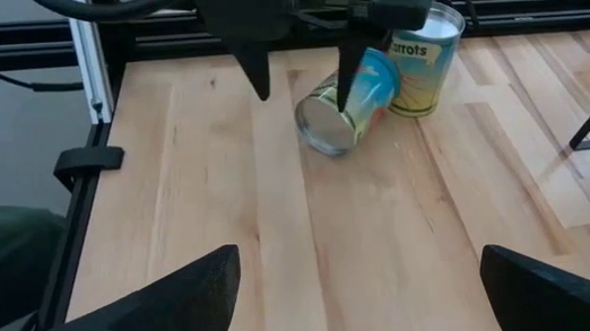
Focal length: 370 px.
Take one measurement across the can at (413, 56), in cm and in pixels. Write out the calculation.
Real span ≈ 6.3 cm
Edges: (390, 48), (447, 68)
Span in the image = √((447 - 390)² + (68 - 48)²) = 60 px
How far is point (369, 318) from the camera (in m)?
0.28
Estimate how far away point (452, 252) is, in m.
0.32
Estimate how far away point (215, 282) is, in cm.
8.7
